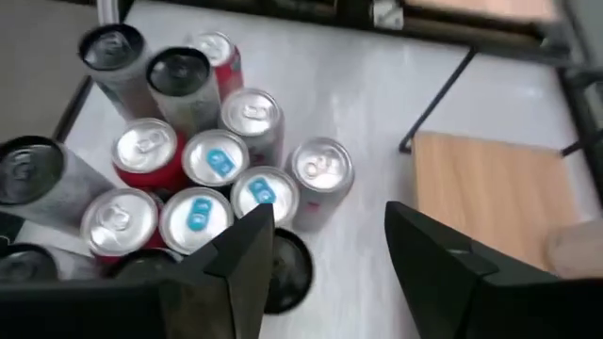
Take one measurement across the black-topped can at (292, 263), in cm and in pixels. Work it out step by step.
Actual size ≈ 5.0 cm
Edge pixels: (286, 311), (296, 235)
Size in the image = √((296 − 286)² + (311 − 235)²) = 77 px
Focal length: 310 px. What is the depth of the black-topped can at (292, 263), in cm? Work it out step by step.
Distance from the camera = focal length × actual size / size in the image = 310 × 5.0 / 77 = 20.1 cm
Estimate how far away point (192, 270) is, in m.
0.061
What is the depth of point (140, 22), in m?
0.485
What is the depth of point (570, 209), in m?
0.380
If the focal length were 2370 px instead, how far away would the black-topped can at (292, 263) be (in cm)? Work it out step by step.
Distance from the camera = focal length × actual size / size in the image = 2370 × 5.0 / 77 = 153.9 cm
